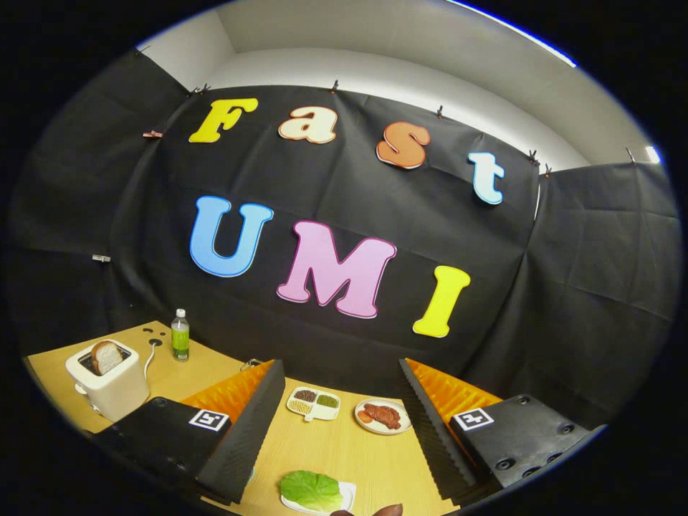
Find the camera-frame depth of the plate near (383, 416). Approx. 53.9 centimeters
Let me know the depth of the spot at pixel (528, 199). Approx. 80.2 centimeters
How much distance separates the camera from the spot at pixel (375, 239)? Approx. 77.0 centimeters
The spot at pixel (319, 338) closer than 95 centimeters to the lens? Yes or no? Yes
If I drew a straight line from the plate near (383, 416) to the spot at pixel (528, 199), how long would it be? Approx. 115.8 centimeters
